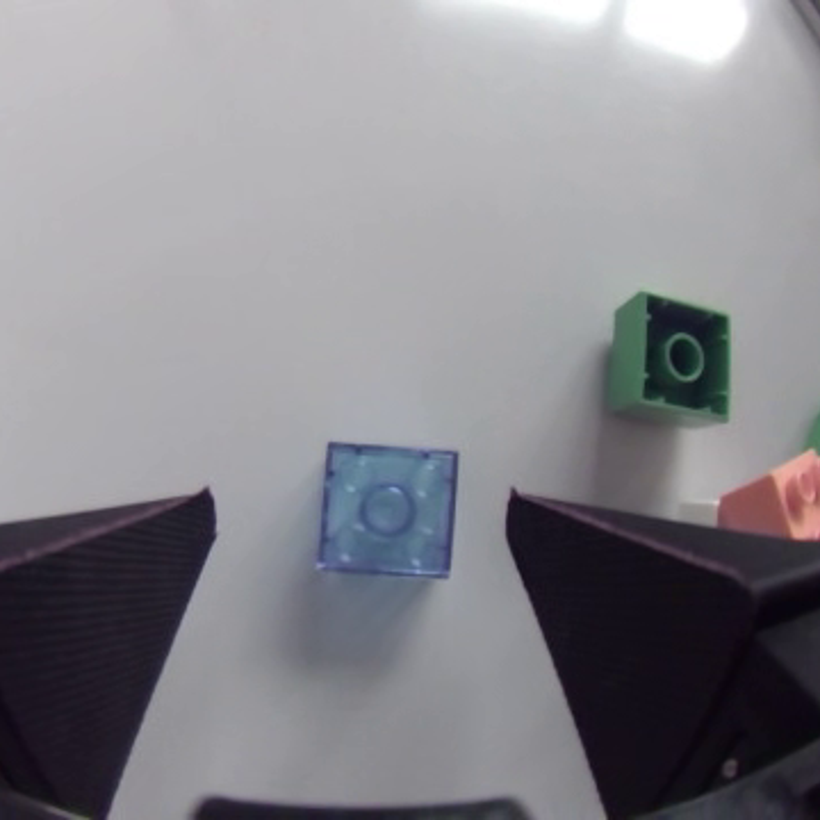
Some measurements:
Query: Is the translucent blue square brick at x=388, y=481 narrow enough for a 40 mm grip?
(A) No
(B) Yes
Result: (B)
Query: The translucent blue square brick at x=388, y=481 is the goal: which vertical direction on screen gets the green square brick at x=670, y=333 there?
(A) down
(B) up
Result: (A)
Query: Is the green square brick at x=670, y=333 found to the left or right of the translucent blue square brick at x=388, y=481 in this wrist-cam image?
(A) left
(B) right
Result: (B)
